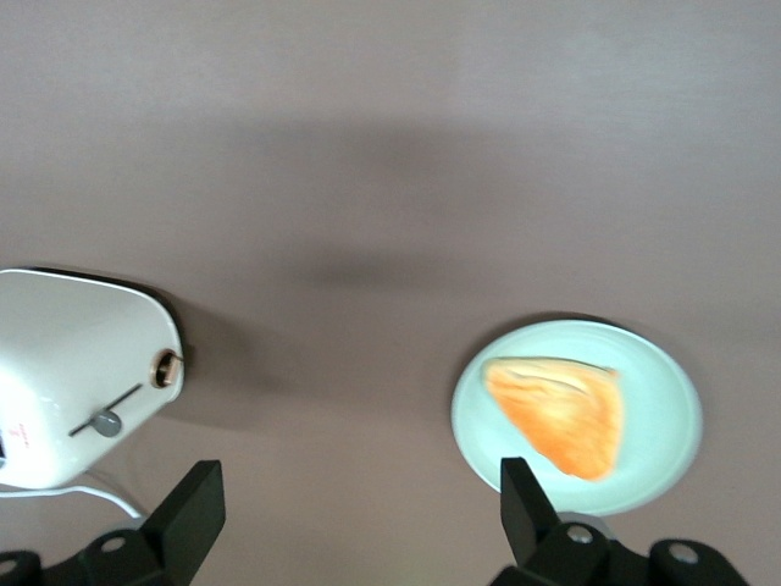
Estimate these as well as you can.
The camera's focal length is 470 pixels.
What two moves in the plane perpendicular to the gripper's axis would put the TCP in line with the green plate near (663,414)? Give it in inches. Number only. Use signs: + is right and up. (9.3, -3.1)
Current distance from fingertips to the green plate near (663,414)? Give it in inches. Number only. 13.5
